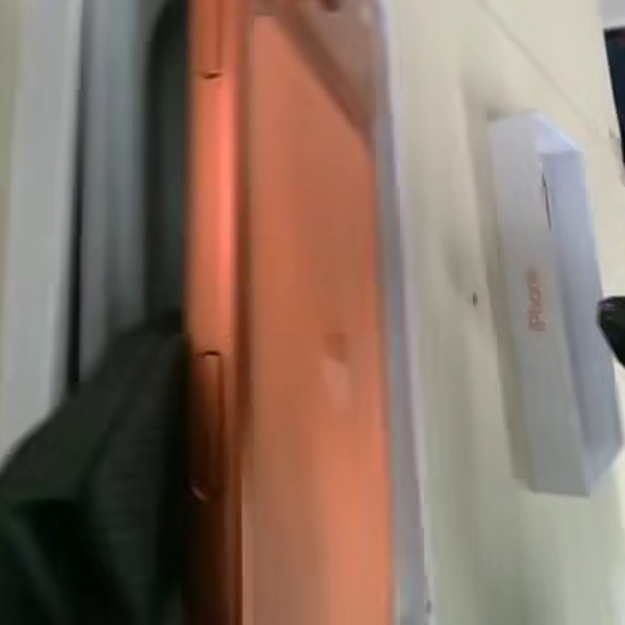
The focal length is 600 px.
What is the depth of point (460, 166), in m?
0.274
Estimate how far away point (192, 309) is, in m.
0.079
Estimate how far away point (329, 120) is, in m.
0.121
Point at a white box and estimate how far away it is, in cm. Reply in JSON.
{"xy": [563, 374], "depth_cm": 28.6}
